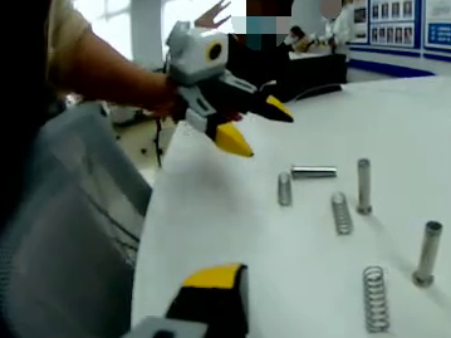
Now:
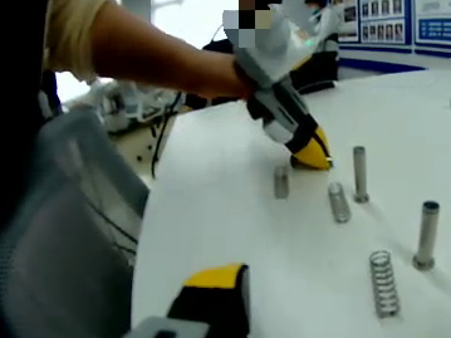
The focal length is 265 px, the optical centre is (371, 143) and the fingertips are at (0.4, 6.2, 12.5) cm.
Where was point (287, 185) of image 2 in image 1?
[290, 192]
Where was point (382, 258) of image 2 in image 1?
[375, 273]
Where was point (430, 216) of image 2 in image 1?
[432, 237]
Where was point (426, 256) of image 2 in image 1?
[426, 274]
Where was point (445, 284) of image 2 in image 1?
[443, 302]
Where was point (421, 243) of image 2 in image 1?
[422, 261]
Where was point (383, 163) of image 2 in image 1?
[388, 172]
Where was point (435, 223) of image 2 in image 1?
[436, 243]
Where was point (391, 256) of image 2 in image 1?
[384, 272]
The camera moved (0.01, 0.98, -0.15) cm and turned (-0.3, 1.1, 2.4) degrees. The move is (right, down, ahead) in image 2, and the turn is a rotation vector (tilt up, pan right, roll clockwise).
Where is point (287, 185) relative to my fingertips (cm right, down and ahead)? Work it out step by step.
Same point in image 1: (290, 192)
Lens distortion: small
With the camera's turn undone = (290, 192) rotated by (0.3, -1.1, -2.4) degrees = (287, 194)
Disparity in y = 194 − 185 = 9 px, too small to triangulate
Depth by eye ≈ 29.1 cm
Right of the camera ≈ -9.7 cm
Down from the camera ≈ 4.8 cm
Offset = (right, down, depth) − fingertips = (-9.7, 4.8, 29.1) − (0.4, 6.2, 12.5) = (-10.1, -1.4, 16.6) cm
Between the fingers? no
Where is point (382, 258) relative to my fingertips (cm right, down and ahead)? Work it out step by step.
Same point in image 1: (375, 273)
Lens distortion: too large to triangulate
Depth by eye ≈ 19.1 cm
Right of the camera ≈ 0.9 cm
Down from the camera ≈ 8.9 cm
Offset = (right, down, depth) − fingertips = (0.9, 8.9, 19.1) − (0.4, 6.2, 12.5) = (0.5, 2.7, 6.6) cm
Between the fingers? no
